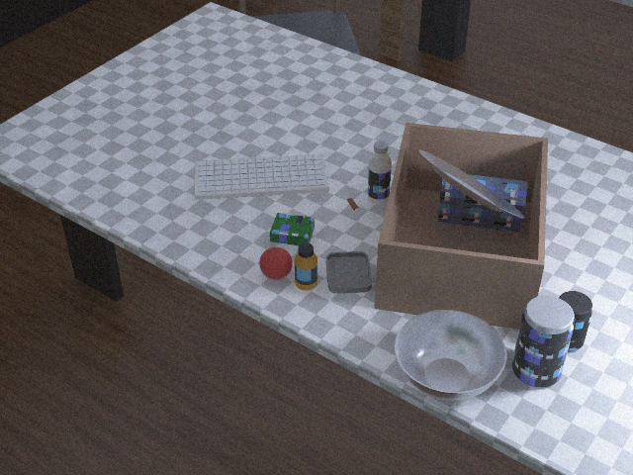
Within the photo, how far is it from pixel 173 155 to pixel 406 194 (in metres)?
0.560

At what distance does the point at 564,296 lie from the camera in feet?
5.584

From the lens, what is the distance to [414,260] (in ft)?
5.642

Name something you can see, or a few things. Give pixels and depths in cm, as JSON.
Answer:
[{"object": "bottle", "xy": [306, 267], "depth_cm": 182.0}]

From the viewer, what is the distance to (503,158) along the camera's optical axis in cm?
200.2

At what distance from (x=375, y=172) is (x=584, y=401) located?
2.158ft

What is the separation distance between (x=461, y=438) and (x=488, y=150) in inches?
41.94

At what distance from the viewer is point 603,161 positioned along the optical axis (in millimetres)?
2182

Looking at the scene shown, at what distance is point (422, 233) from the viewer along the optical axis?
1988 millimetres

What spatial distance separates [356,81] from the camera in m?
2.450

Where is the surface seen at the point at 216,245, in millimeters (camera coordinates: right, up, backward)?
(-211, -18, -1963)

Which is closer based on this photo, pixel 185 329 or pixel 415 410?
pixel 415 410

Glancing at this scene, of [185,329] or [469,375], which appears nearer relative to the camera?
[469,375]

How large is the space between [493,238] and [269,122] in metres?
0.660

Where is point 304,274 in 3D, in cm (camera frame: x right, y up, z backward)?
(-2.4, -7.3, -183.3)

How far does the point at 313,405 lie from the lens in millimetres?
2823

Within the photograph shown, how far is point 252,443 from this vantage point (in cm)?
271.7

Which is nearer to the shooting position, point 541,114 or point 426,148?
point 426,148
